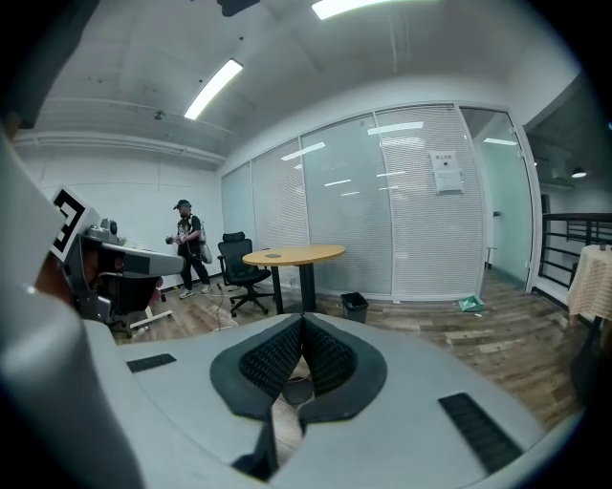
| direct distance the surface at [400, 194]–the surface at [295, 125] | 1.82 metres |
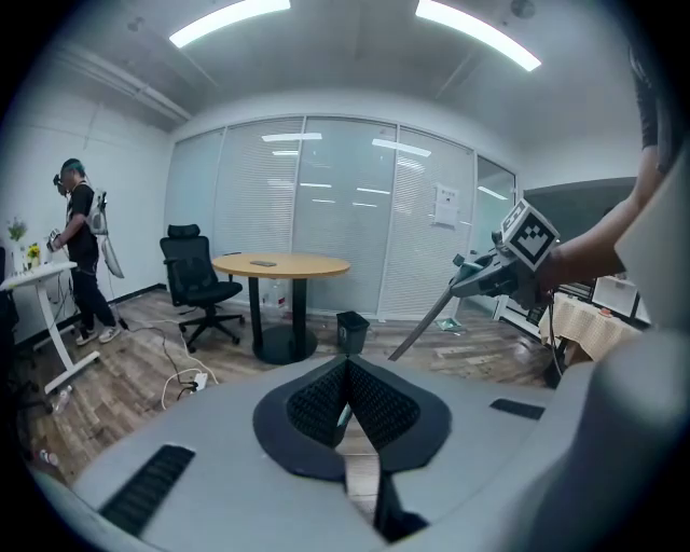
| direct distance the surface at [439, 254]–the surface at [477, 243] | 1.04 metres |
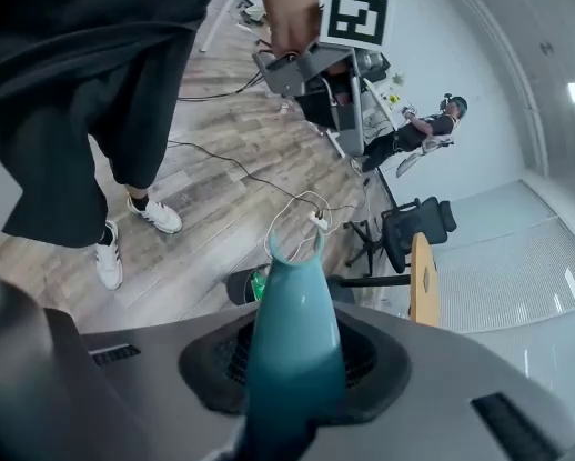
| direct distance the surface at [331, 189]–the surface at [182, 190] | 1.30 metres |
